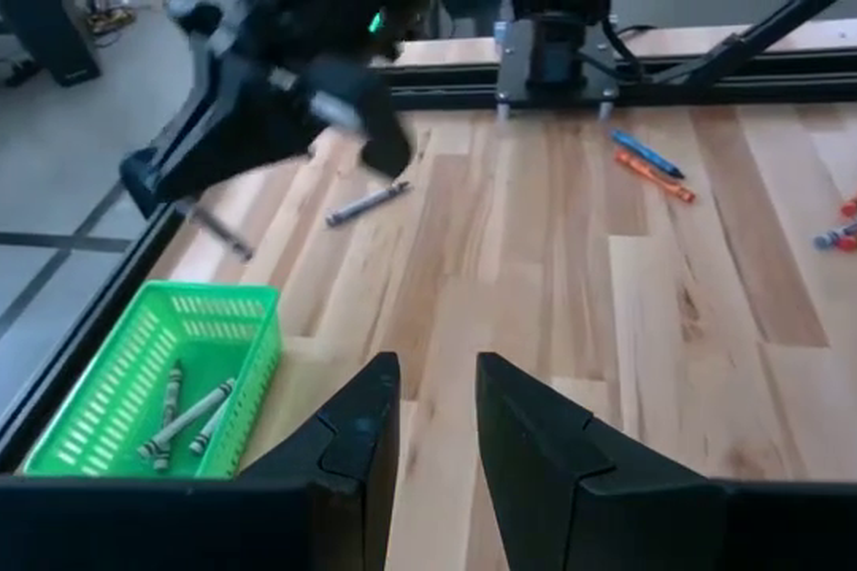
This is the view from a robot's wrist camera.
Suppose the grey crayon at (x=354, y=208) slid a tiny bit left within the picture. Would its on-screen distance from the orange-red crayon at (x=675, y=189) grow? -> yes
Reading this photo left to right like a line of text, which comes first, the orange-red crayon at (x=675, y=189) or the grey crayon at (x=354, y=208)? -> the grey crayon
